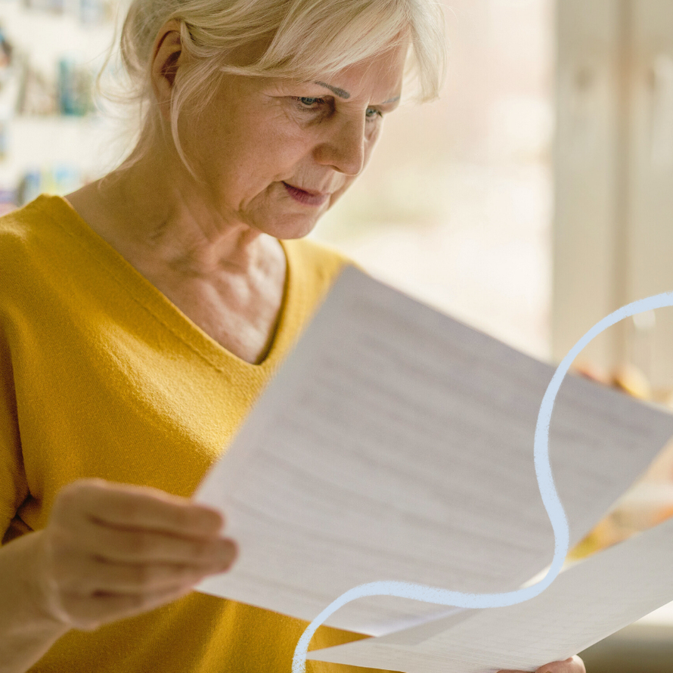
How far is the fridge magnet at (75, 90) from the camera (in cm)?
131.8
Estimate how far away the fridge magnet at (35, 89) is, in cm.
126.0
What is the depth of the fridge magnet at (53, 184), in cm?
129.6
